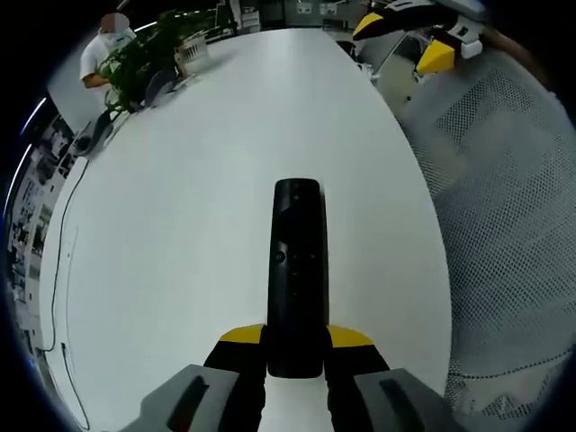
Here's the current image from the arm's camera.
Determine whether the spot at [322, 320] is positioned farther from the camera than the spot at [235, 149].
nope
What distance separates the spot at [345, 93] from the camera? Answer in cm.
24.0 centimetres
At what distance from the camera does the long black remote control @ [296, 270] appear? Answer in cm. If it isn't there, say "skip".
12.5 centimetres
checking depth order, the white table @ [198, 198] or the spot at [200, 330] nearer the camera? If it isn't there, say "skip".
the spot at [200, 330]
